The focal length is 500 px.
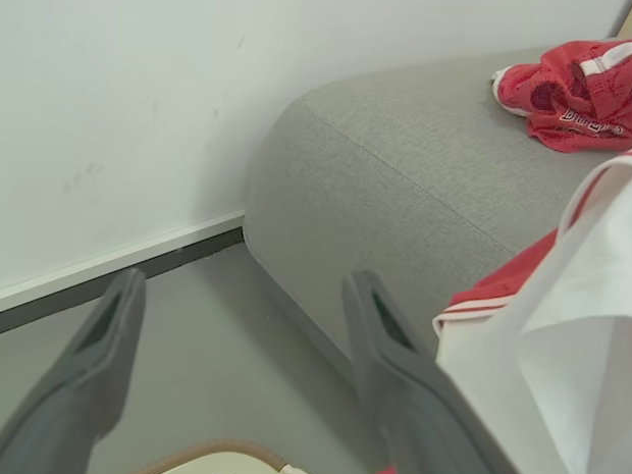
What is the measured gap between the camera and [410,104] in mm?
592

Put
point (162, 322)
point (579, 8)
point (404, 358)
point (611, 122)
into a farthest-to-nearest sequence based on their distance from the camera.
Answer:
point (579, 8), point (162, 322), point (611, 122), point (404, 358)

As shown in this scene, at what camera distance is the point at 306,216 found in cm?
58.3

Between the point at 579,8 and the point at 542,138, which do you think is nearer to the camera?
the point at 542,138

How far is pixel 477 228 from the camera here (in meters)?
0.48

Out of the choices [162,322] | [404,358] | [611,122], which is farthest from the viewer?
[162,322]

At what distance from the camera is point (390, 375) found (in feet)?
0.29

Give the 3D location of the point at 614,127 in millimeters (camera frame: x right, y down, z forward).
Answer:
(290, -106, 539)

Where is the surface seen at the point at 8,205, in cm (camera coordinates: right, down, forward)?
(-35.6, -3.9, 53.2)

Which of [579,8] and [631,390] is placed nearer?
[631,390]

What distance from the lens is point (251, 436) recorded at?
59.1cm

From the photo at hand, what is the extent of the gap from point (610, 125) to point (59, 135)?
0.58m

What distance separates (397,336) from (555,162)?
495 mm

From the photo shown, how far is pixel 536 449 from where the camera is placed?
7.14 inches

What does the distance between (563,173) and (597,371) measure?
0.39 m

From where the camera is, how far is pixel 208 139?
69.4 centimetres

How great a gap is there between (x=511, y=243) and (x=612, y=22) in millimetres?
1281

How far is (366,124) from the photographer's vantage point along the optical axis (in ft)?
1.85

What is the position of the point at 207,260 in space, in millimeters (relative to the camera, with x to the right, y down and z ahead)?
(-180, 38, 808)

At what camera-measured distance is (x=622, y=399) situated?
6.78 inches

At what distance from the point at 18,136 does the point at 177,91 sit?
7.88 inches

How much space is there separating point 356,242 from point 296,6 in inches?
13.58
